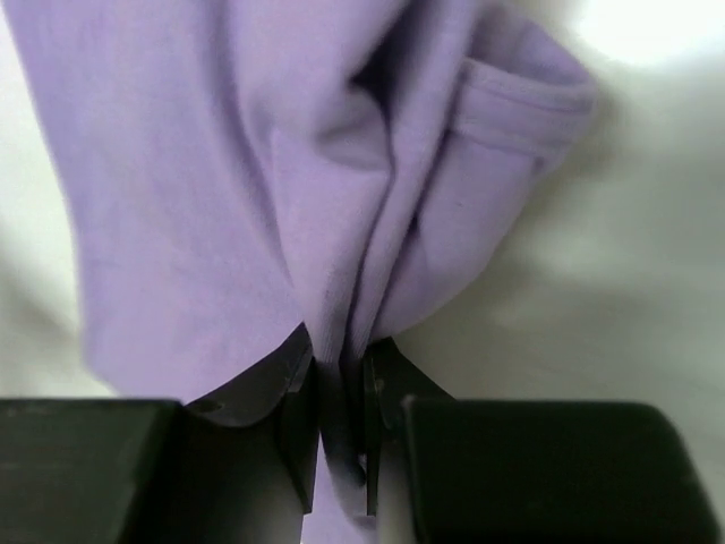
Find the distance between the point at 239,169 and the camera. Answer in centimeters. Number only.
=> 16.0
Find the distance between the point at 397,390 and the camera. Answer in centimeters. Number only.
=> 8.5
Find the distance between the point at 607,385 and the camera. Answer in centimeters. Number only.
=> 13.4
